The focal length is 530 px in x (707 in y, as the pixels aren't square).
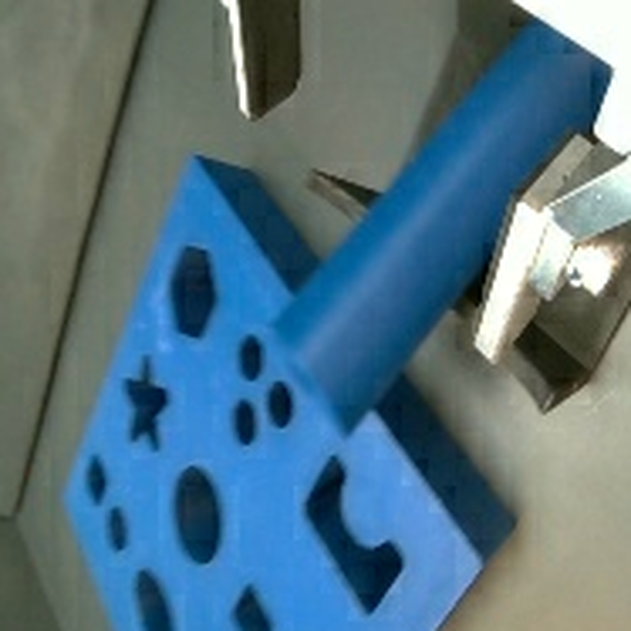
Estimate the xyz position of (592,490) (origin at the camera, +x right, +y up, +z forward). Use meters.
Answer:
(0.122, -0.058, 0.227)

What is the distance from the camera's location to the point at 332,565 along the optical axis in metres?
0.252

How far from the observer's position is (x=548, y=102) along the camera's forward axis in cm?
18.3

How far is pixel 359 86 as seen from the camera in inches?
11.75

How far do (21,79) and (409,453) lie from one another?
372 millimetres

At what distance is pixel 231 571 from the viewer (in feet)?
0.963

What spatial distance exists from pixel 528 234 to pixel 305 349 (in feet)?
0.261

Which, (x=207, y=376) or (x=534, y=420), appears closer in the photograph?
(x=534, y=420)

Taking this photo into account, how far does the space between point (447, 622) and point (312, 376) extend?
6.36 inches

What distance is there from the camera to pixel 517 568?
247 mm

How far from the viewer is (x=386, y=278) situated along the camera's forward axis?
17.1 centimetres

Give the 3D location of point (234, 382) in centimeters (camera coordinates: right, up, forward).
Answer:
(-4.4, -2.7, 29.0)

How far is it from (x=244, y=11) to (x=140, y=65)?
33.0cm

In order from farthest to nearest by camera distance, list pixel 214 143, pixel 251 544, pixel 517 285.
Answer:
pixel 214 143, pixel 251 544, pixel 517 285

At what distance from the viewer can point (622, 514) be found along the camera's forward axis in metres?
0.220

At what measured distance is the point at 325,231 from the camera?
0.313 m

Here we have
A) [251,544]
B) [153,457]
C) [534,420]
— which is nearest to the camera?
[534,420]

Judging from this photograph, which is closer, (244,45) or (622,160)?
(622,160)

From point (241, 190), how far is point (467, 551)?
195 mm

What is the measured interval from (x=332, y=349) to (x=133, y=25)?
1.093 ft

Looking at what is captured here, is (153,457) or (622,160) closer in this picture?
(622,160)

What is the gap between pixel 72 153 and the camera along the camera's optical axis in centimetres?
43.6

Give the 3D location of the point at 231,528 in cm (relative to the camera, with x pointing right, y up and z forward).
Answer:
(-4.6, -8.7, 29.3)
